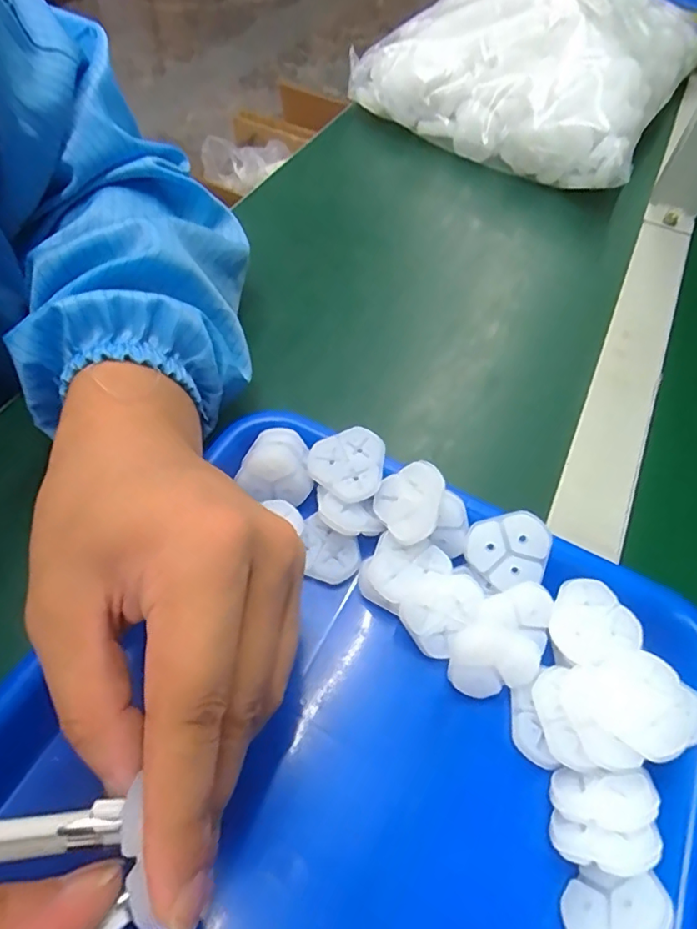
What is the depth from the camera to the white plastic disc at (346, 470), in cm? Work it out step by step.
Opposite edges: (307, 465), (383, 465)
Physical size across the view ≈ 3.7 cm
Size in pixels = 383 - 307 = 76 px
Focal length ≈ 540 px
Depth = focal length * physical size / size in pixels = 540 * 3.7 / 76 = 26.3 cm
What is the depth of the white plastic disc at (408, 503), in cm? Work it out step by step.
Opposite edges: (411, 462), (411, 546)
Physical size across the view ≈ 3.9 cm
Size in pixels = 546 - 462 = 84 px
Depth = focal length * physical size / size in pixels = 540 * 3.9 / 84 = 25.1 cm
